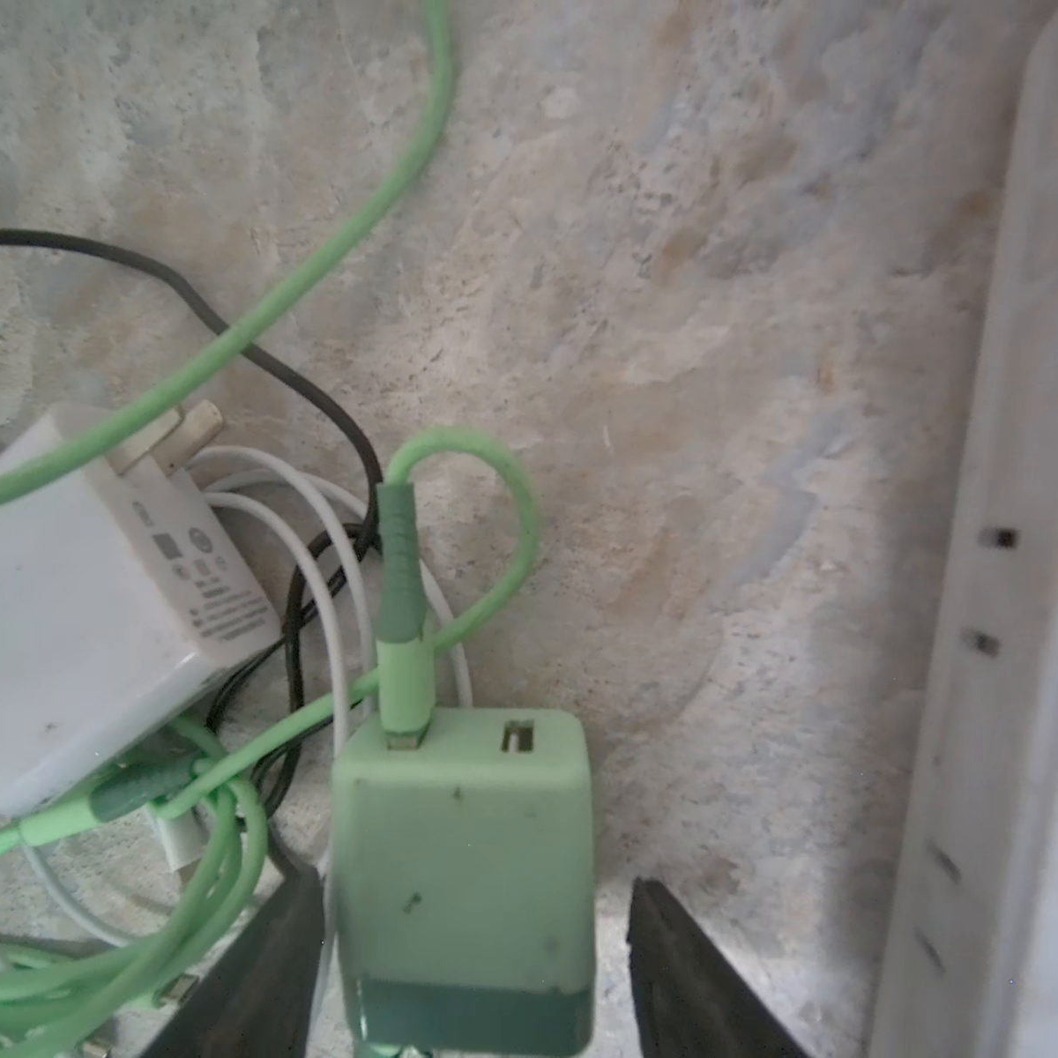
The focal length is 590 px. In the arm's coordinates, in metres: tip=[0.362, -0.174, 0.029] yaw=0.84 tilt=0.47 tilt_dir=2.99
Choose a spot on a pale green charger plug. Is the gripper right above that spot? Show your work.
Pale green charger plug: at (465, 875)
Spot straight below the gripper: (470, 905)
Error right in the image ≈ 0.002 m
Error up in the image ≈ 0.010 m
Image right, in the arm's axes = (cos(yaw), sin(yaw)) = (cos(0.84), sin(0.84)) = (0.667, 0.745)
Image up, in the arm's axes = (-sin(yaw), cos(yaw)) = (-0.745, 0.667)
Move = error right × image right + error up × image up = 0.002 × (0.667, 0.745) + 0.010 × (-0.745, 0.667) = (-0.006, 0.008) m
Goal = tip + move = (0.362, -0.174) + (-0.006, 0.008) = (0.356, -0.166) m
Distance to move = √((-0.006)² + 0.008²) = 0.010 m
Lined up (within 0.02 m)? 0.010 < 0.02, so yes
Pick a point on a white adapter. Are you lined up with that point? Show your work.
White adapter: at (59, 614)
Spot straight below the gripper: (470, 905)
Error right in the image ≈ -0.067 m
Error up in the image ≈ 0.043 m
Image right, in the arm's axes = (cos(yaw), sin(yaw)) = (cos(0.84), sin(0.84)) = (0.667, 0.745)
Image up, in the arm's axes = (-sin(yaw), cos(yaw)) = (-0.745, 0.667)
Move = error right × image right + error up × image up = -0.067 × (0.667, 0.745) + 0.043 × (-0.745, 0.667) = (-0.077, -0.021) m
Goal = tip + move = (0.362, -0.174) + (-0.077, -0.021) = (0.285, -0.195) m
Distance to move = √((-0.077)² + (-0.021)²) = 0.080 m
Lined up (within 0.02 m)? 0.080 ≥ 0.02, so no
